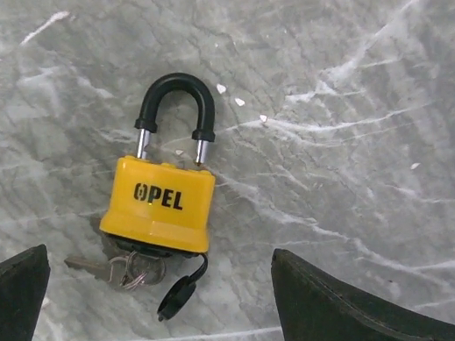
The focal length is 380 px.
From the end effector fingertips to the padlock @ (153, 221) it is 20mm.
